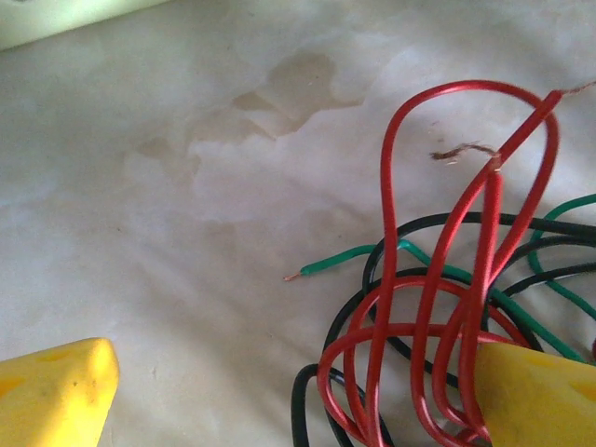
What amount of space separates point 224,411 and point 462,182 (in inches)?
4.34

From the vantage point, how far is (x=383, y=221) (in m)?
0.12

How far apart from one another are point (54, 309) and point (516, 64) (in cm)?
18.6

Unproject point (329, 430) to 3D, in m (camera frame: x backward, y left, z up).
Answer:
(-0.112, -0.011, -0.063)

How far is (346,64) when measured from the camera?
0.443 feet

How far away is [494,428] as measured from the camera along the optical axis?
0.285 feet

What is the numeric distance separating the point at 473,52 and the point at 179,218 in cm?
12.7

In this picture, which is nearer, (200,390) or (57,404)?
(57,404)

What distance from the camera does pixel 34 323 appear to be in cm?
11.1

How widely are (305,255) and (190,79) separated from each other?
74 mm

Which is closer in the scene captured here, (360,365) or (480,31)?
(360,365)

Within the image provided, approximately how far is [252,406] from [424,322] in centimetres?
5.7

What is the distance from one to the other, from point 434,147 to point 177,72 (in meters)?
0.10

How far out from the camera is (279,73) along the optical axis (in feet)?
0.43

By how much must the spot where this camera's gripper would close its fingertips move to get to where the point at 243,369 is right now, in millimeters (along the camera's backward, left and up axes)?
(-19, 16, -10)

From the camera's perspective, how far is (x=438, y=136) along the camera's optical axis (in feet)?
0.43

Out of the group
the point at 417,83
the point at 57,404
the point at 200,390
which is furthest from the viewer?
the point at 417,83

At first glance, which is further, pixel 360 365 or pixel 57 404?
pixel 360 365

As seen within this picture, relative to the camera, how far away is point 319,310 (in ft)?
0.39

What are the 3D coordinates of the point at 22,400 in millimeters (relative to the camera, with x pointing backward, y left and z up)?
(-64, 48, -31)

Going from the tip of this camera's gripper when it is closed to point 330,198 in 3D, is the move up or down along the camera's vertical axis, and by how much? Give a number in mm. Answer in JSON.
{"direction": "up", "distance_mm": 44}

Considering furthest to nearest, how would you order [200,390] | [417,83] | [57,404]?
[417,83] > [200,390] > [57,404]

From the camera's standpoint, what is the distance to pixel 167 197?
0.397ft

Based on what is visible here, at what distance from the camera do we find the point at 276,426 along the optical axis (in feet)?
0.36

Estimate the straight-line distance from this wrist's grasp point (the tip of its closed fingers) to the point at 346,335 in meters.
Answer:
0.02

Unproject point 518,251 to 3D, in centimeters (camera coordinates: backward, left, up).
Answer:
(-12.5, -7.8, -0.9)

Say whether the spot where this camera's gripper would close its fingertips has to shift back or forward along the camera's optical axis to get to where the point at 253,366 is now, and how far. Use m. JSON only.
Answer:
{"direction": "forward", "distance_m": 0.020}
